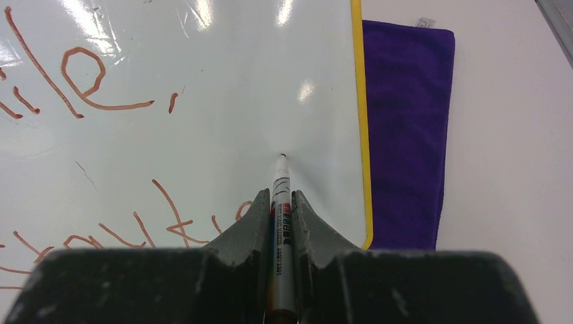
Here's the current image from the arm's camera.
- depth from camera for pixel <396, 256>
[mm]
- Around 33 mm.
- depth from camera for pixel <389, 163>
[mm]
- Around 317 mm.
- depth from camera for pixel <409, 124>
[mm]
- Around 334 mm.
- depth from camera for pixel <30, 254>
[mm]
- Around 232 mm.
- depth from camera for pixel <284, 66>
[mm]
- Around 190 mm.
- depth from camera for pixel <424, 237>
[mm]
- Around 276 mm.
